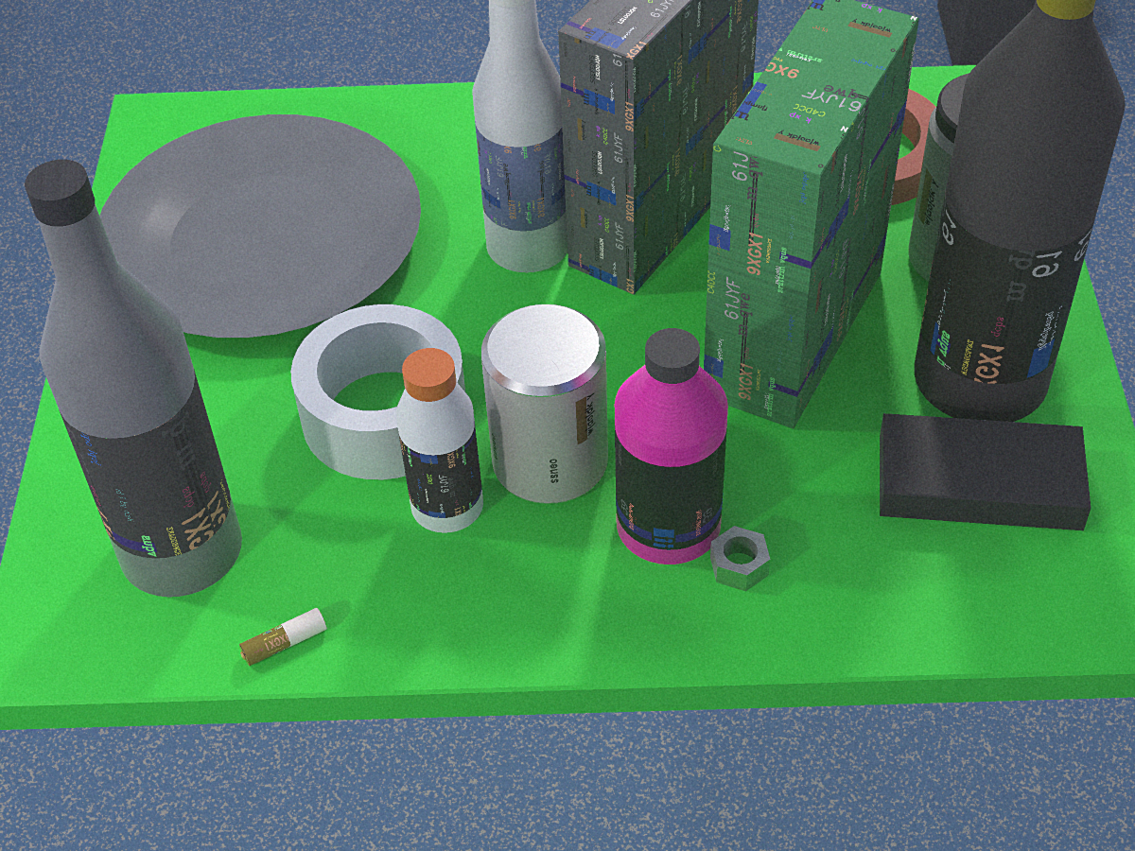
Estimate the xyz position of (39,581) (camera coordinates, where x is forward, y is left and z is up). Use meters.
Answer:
(1.056, 0.323, -0.096)

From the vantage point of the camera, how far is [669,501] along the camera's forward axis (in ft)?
3.288

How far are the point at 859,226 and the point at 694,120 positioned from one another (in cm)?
14.7

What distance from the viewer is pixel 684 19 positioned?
108.2cm

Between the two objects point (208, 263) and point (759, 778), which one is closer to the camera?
point (208, 263)

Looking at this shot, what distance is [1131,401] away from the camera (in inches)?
87.97

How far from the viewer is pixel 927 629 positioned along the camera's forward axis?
1014 millimetres

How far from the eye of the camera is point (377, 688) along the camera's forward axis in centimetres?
100.0

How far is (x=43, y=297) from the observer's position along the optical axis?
7.938 feet

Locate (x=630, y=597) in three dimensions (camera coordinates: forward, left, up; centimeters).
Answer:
(103.6, -3.8, -10.3)

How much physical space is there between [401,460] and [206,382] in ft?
0.532

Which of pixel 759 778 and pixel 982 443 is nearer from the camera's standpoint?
pixel 982 443

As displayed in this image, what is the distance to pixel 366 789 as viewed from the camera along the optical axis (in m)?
1.907

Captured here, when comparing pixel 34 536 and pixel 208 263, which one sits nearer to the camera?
pixel 34 536

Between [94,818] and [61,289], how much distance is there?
1158mm

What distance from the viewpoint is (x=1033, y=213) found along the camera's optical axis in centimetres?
97.3

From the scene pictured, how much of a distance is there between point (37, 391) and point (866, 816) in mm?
1213
